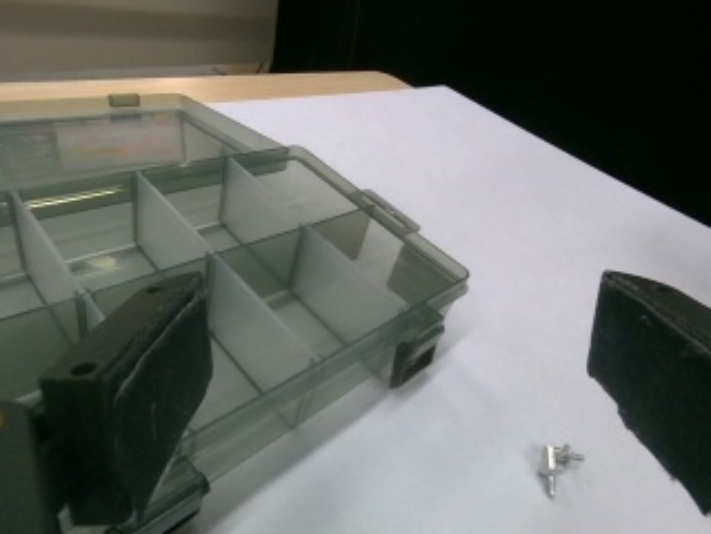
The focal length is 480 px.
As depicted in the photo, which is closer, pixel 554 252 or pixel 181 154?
pixel 181 154

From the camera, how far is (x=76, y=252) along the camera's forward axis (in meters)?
0.22

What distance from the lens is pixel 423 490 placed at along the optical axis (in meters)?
0.18

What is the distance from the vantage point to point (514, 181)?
432mm

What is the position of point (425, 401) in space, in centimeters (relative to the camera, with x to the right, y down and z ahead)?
(3.1, 5.9, 21.2)

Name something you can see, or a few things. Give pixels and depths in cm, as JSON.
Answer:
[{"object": "tiny metal fastener", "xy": [556, 466], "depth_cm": 20.0}, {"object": "dark latches", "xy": [414, 361], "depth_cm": 21.1}]

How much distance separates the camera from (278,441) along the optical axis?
178 millimetres

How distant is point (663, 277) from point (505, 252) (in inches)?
5.55

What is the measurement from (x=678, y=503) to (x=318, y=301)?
0.592 feet

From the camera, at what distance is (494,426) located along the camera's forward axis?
0.696ft

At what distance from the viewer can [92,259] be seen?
220 mm

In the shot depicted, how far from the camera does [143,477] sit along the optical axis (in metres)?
0.07

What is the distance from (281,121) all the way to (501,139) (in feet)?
0.81

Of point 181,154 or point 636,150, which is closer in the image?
point 181,154

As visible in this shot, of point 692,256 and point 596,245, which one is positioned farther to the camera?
point 692,256

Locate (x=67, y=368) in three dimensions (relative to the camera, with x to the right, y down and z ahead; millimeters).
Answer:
(-37, 13, 61)

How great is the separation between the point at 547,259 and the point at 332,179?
17.2 cm

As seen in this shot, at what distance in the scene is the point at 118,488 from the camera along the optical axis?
6.3 centimetres
